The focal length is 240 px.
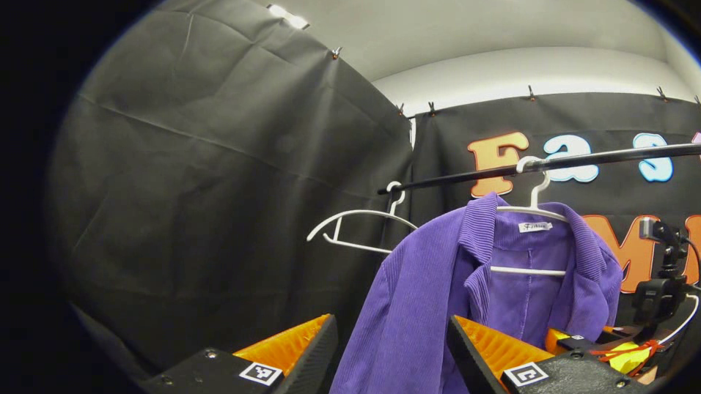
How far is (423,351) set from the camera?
0.225 meters

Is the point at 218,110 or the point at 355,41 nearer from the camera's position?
the point at 218,110

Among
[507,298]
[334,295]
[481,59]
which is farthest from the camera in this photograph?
[481,59]

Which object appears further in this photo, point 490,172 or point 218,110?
point 218,110

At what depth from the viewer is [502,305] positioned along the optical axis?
0.254m

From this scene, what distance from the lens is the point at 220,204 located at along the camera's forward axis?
19.92 inches

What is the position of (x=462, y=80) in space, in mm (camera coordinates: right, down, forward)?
(913, -1186, 1650)

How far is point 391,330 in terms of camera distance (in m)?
0.250

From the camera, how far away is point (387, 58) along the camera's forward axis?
6.546 feet

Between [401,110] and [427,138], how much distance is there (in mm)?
237

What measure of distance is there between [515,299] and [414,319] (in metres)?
0.160

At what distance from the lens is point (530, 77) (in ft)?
3.963

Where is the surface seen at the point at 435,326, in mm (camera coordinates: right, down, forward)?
(100, 186, 237)

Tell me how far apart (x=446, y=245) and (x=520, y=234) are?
119 millimetres

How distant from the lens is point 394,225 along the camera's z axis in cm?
98.1

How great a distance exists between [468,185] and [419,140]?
43.5cm

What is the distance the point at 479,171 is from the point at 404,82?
222.7 centimetres

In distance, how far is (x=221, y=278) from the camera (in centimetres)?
47.9

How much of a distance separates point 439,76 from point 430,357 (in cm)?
235.2

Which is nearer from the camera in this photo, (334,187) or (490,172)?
(490,172)

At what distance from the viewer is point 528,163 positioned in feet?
0.911

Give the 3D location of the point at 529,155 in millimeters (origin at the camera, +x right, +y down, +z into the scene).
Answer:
(687, -200, 707)

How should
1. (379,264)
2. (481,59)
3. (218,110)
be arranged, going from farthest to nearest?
(481,59) > (379,264) > (218,110)
